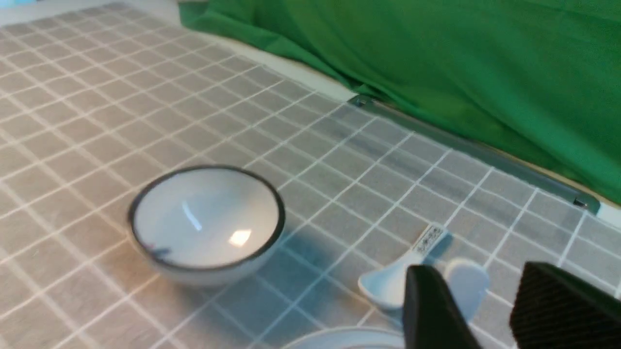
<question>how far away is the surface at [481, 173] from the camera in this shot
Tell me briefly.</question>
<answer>Roughly 46.8 cm.</answer>
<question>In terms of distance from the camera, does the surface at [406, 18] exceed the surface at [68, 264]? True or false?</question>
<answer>true</answer>
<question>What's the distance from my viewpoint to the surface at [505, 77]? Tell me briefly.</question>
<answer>Depth: 46.6 cm.</answer>
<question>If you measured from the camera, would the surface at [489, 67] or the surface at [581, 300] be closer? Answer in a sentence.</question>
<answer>The surface at [581, 300] is nearer.</answer>
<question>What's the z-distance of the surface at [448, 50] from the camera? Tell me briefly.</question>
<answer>49.4 cm.</answer>
